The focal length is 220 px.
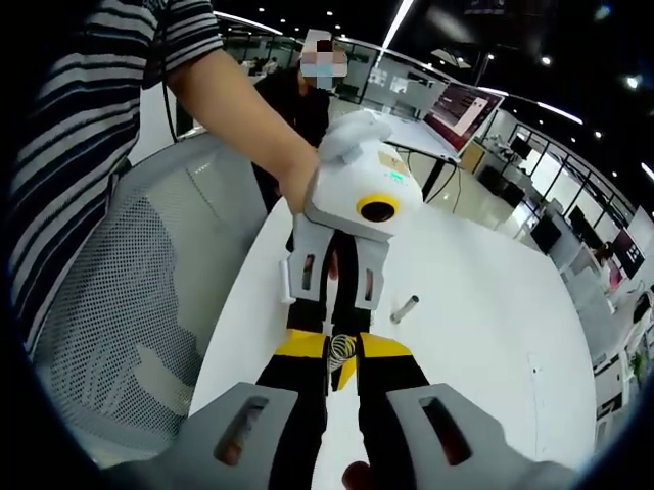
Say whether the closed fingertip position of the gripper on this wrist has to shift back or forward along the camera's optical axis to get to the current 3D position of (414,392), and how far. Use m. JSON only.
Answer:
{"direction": "back", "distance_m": 0.073}

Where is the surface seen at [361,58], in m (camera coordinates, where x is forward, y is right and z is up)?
(3.785, 0.612, 4.418)

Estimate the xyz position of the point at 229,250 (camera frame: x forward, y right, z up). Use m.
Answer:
(0.300, -0.160, -0.012)

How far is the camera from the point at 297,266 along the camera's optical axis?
0.149m

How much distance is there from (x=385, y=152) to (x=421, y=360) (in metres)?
0.265

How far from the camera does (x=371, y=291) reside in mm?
167

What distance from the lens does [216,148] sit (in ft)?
0.812

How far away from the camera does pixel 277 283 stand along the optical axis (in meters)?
0.287

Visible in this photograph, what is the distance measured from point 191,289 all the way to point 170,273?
0.039 metres

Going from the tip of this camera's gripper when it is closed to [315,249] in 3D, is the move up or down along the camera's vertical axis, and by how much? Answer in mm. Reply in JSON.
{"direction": "up", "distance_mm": 57}

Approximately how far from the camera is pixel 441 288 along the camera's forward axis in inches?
14.09

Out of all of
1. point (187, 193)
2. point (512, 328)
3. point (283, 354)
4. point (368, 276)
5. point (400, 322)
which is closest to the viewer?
point (283, 354)

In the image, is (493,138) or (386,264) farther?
(493,138)

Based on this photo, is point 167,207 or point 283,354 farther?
point 167,207

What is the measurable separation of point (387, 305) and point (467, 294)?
0.193 metres

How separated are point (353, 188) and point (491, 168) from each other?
5172 millimetres

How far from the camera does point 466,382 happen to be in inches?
9.03

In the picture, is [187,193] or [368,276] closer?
[368,276]

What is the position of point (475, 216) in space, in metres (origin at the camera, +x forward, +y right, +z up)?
(2.655, 2.023, 0.369)

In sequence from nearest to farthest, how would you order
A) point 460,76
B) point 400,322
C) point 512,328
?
point 400,322, point 512,328, point 460,76

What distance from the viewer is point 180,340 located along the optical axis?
189 millimetres

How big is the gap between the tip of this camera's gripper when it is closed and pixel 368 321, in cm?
4.1

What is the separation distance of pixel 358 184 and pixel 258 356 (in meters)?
0.209

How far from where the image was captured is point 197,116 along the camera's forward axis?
18.0 centimetres

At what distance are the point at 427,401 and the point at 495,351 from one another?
0.375 meters

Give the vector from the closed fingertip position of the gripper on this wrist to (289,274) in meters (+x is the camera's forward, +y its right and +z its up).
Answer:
(0.021, -0.036, 0.040)

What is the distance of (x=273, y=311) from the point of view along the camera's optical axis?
0.837ft
